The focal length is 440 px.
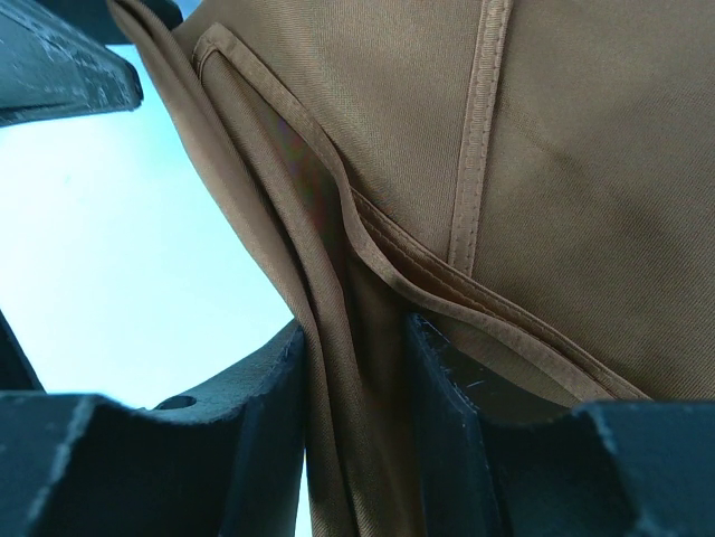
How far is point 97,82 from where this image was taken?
0.416ft

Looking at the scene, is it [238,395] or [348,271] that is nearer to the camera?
[238,395]

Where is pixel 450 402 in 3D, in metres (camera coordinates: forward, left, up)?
(0.075, -0.015, -0.024)

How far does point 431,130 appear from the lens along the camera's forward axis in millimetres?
149

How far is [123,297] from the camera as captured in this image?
0.217 meters

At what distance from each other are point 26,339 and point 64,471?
0.915 feet

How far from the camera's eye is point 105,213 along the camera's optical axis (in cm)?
21.9

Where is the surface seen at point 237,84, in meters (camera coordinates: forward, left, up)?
(0.165, 0.048, 0.068)

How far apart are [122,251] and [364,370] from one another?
0.468ft

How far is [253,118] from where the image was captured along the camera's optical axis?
0.159 meters

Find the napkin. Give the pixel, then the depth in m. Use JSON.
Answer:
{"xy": [581, 167], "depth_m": 0.133}

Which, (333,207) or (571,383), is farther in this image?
(333,207)

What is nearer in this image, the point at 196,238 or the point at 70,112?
the point at 70,112

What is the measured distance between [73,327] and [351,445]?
0.182m

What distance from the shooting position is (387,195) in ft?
0.500

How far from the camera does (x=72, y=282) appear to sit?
23.1cm

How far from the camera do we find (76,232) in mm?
228

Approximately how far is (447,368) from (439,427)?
14mm
